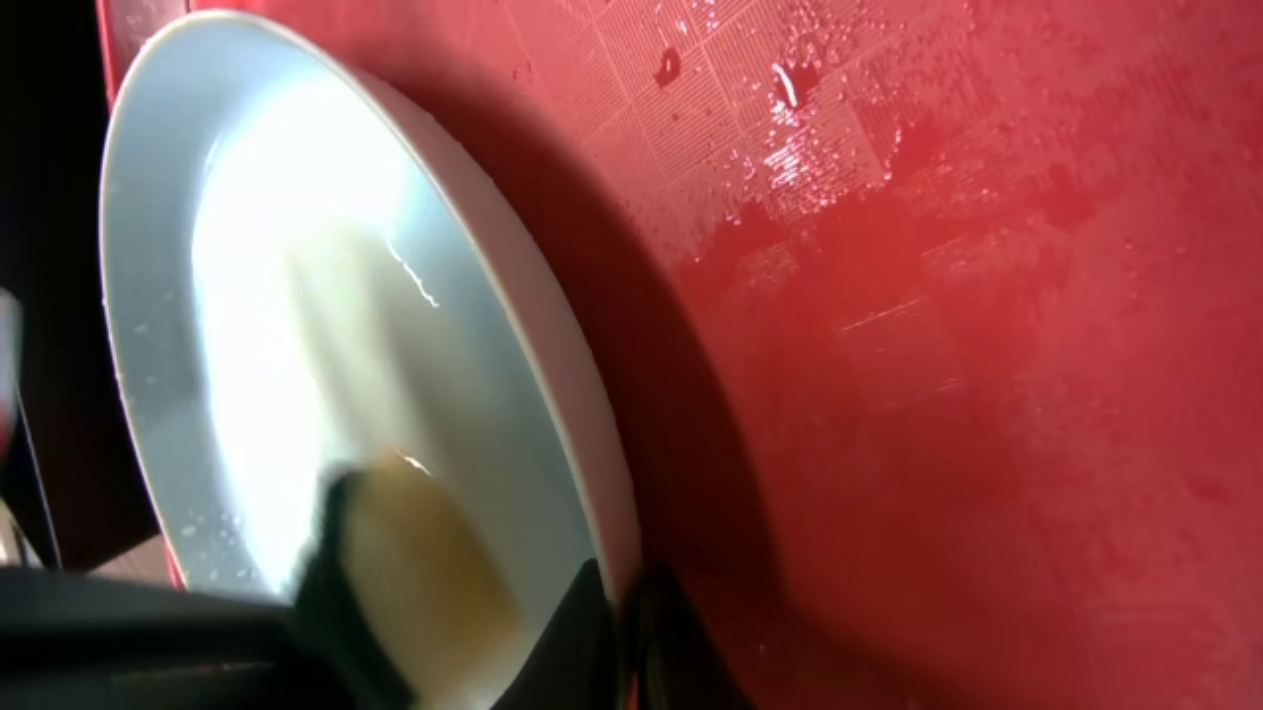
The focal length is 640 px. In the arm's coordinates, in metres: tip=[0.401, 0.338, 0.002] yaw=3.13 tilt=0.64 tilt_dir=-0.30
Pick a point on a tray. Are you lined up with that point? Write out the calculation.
Tray: at (948, 355)
Where the gripper would land, going straight down: (656, 561)
Gap right in the picture ≈ 0.038 m
Gap up in the picture ≈ 0.039 m
Picture right, in the arm's axes = (cos(yaw), sin(yaw)) = (cos(3.13), sin(3.13)) = (-1.000, 0.012)
Picture up, in the arm's axes = (-sin(yaw), cos(yaw)) = (-0.012, -1.000)
Move = gap right * picture right + gap up * picture up = 0.038 * (-1.000, 0.012) + 0.039 * (-0.012, -1.000) = (-0.038, -0.039) m
Goal = tip + move = (0.401, 0.338) + (-0.038, -0.039) = (0.363, 0.299) m
Length of the move = sqrt((-0.038)^2 + (-0.039)^2) = 0.054 m
Lined up (within 0.02 m)? 0.054 >= 0.02, so no
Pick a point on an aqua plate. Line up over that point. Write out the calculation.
Aqua plate: at (259, 338)
Where the gripper would land, going straight down: (656, 561)
Gap right in the picture ≈ -0.112 m
Gap up in the picture ≈ 0.021 m
Picture right, in the arm's axes = (cos(yaw), sin(yaw)) = (cos(3.13), sin(3.13)) = (-1.000, 0.012)
Picture up, in the arm's axes = (-sin(yaw), cos(yaw)) = (-0.012, -1.000)
Move = gap right * picture right + gap up * picture up = -0.112 * (-1.000, 0.012) + 0.021 * (-0.012, -1.000) = (0.112, -0.022) m
Goal = tip + move = (0.401, 0.338) + (0.112, -0.022) = (0.513, 0.316) m
Length of the move = sqrt(0.112^2 + (-0.022)^2) = 0.114 m
Already lined up (within 0.02 m)? 0.114 >= 0.02, so no
